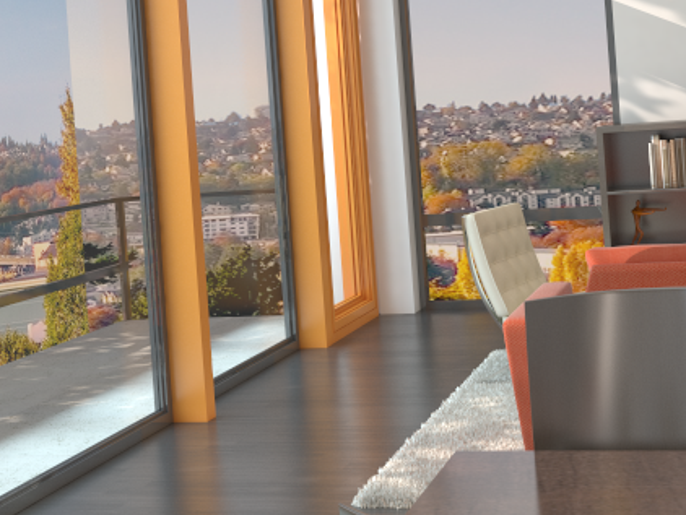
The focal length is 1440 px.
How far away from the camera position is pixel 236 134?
25.2 ft

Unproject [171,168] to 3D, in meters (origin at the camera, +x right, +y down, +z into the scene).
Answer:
(-0.78, -0.40, 6.50)

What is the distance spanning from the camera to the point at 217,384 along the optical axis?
720 centimetres

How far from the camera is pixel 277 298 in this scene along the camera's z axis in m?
8.23

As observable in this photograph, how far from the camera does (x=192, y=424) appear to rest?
21.5 ft

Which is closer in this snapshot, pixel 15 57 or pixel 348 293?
pixel 15 57

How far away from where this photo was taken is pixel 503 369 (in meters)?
6.84

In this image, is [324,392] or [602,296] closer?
[602,296]

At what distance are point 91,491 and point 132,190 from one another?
1.46m

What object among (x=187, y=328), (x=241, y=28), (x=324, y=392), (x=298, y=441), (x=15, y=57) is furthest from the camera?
(x=241, y=28)

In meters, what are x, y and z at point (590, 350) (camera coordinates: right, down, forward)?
(0.46, 0.17, 2.71)

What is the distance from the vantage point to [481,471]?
2.48 m

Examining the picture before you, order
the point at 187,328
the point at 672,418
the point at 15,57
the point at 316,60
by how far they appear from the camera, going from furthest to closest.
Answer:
the point at 316,60, the point at 187,328, the point at 15,57, the point at 672,418

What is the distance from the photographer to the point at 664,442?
2.69 m

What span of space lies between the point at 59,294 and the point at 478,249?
212cm

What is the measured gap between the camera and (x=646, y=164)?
912cm

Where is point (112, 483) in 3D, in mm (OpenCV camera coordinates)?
(-876, 853, 5562)

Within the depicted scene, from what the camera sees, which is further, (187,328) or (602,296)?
(187,328)

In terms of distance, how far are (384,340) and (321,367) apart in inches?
34.8

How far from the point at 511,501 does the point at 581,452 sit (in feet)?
1.06

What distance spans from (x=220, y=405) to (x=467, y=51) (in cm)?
363

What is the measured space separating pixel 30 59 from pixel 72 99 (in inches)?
14.8

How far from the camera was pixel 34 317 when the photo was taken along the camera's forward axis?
5.44 meters
